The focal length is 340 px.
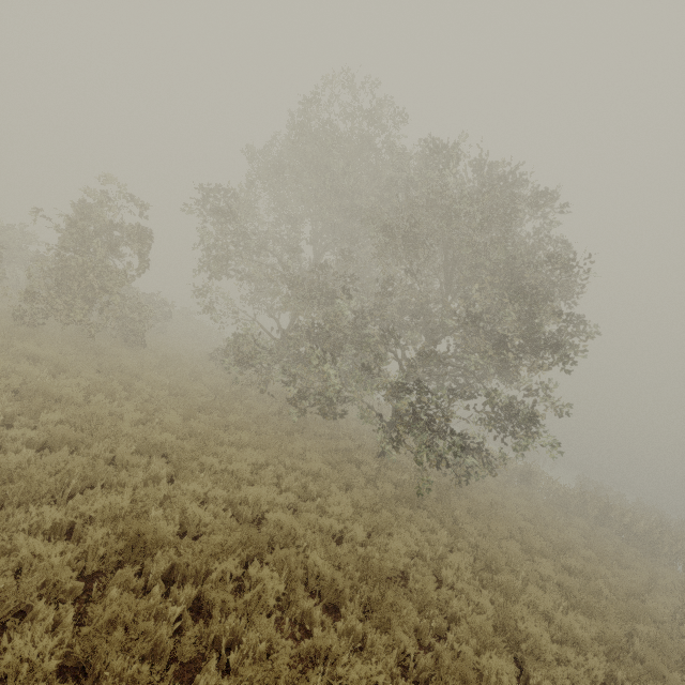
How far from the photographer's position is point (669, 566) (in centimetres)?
1564

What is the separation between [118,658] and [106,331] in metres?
17.6

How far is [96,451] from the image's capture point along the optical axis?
685 centimetres

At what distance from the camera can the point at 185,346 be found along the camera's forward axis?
22.2 m

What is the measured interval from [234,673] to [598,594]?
10503mm

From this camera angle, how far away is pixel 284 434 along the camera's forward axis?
1235 centimetres

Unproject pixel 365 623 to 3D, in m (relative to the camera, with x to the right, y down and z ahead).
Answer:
(0.34, 4.12, 5.02)

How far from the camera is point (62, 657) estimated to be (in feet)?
11.1

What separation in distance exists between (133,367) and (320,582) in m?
10.5

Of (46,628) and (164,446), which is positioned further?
(164,446)

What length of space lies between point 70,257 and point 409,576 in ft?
48.1

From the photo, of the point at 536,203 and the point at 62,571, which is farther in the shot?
the point at 536,203

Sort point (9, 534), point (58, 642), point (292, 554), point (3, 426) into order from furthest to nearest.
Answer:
point (3, 426) → point (292, 554) → point (9, 534) → point (58, 642)

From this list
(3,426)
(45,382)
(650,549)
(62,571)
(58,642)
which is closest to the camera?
(58,642)

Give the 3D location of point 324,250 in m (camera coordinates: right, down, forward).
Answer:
(-0.91, -4.73, 17.70)

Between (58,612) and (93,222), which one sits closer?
(58,612)

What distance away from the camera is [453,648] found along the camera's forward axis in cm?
567

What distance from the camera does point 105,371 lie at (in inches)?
475

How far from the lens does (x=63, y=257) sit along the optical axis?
482 inches

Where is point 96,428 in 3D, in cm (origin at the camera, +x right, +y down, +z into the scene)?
(-577, 202, 805)

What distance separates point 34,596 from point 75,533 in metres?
1.11

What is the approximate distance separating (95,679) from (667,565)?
883 inches

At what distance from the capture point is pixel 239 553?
221 inches
